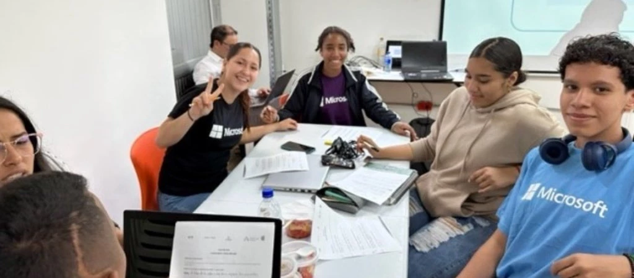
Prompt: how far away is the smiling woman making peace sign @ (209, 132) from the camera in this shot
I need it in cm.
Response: Approx. 207.5 cm

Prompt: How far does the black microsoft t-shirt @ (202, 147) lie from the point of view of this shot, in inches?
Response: Approx. 82.9 in

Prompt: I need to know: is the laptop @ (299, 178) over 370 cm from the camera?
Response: No

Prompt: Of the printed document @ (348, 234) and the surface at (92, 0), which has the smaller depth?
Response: The printed document @ (348, 234)

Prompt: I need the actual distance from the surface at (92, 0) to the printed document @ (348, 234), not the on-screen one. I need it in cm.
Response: Approx. 143.0 cm

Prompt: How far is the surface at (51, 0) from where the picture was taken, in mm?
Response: Approx. 1959 mm

